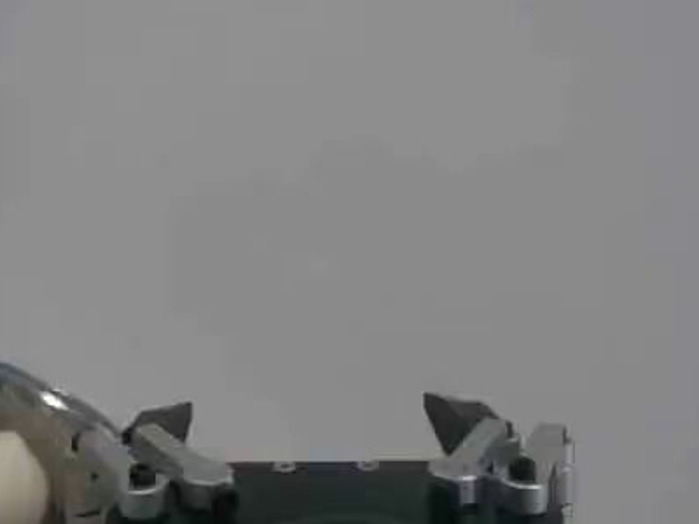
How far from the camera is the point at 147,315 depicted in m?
0.569

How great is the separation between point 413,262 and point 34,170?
459 millimetres

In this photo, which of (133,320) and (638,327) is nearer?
(638,327)

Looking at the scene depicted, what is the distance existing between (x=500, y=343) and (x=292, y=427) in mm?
196

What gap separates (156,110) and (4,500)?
0.437 m

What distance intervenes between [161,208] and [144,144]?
81 millimetres

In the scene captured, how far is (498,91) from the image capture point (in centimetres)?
52.7

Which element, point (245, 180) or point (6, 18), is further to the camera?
point (6, 18)

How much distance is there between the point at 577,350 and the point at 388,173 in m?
0.219

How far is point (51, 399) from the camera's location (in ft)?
1.212

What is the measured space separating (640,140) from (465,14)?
0.628ft

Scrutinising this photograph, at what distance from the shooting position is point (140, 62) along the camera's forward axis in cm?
63.2

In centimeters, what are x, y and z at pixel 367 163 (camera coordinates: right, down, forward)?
(1.5, -9.2, 54.2)

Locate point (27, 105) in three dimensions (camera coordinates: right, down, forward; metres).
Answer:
(-0.395, -0.192, 0.658)

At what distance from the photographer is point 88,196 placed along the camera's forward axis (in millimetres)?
613

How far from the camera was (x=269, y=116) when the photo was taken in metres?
0.577

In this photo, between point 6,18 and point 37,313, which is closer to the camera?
point 37,313

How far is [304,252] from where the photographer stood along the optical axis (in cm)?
54.2

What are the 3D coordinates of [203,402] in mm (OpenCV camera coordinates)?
(-142, 136, 537)

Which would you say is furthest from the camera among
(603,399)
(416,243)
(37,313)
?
(37,313)

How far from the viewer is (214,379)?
53.9 cm

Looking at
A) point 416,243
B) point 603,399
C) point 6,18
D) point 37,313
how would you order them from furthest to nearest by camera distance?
point 6,18, point 37,313, point 416,243, point 603,399

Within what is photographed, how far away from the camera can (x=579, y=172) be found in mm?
499
